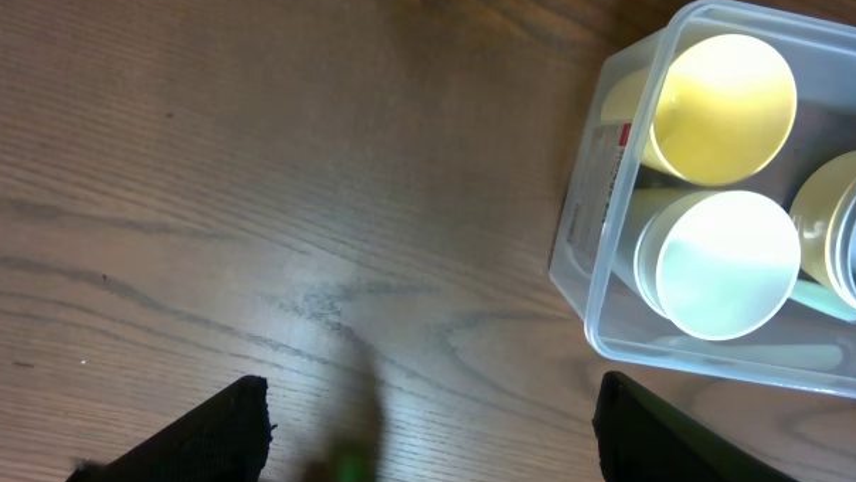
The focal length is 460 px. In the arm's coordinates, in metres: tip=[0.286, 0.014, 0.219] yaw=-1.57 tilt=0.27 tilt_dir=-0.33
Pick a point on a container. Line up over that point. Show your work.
Container: pixel (808, 352)
Spot straight below the gripper: (392, 218)
Gap right in the image ≈ 0.336 m
Gap up in the image ≈ -0.112 m
Image right, in the arm's axes = (cos(yaw), sin(yaw)) = (cos(-1.57), sin(-1.57)) = (0.001, -1.000)
Image up, in the arm's axes = (-sin(yaw), cos(yaw)) = (1.000, 0.001)
Move = gap right × image right + gap up × image up = 0.336 × (0.001, -1.000) + (-0.112) × (1.000, 0.001) = (-0.112, -0.336) m
Goal = tip + move = (0.286, 0.014) + (-0.112, -0.336) = (0.174, -0.322) m
Distance to move = √((-0.112)² + (-0.336)²) = 0.354 m
Already lined up (within 0.02 m)? 0.354 ≥ 0.02, so no
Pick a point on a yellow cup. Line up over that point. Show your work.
Yellow cup: pixel (726, 108)
Spot straight below the gripper: (392, 218)
Gap right in the image ≈ 0.194 m
Gap up in the image ≈ 0.073 m
Image right, in the arm's axes = (cos(yaw), sin(yaw)) = (cos(-1.57), sin(-1.57)) = (0.001, -1.000)
Image up, in the arm's axes = (-sin(yaw), cos(yaw)) = (1.000, 0.001)
Move = gap right × image right + gap up × image up = 0.194 × (0.001, -1.000) + 0.073 × (1.000, 0.001) = (0.073, -0.194) m
Goal = tip + move = (0.286, 0.014) + (0.073, -0.194) = (0.359, -0.180) m
Distance to move = √(0.073² + (-0.194)²) = 0.207 m
Already lined up (within 0.02 m)? 0.207 ≥ 0.02, so no
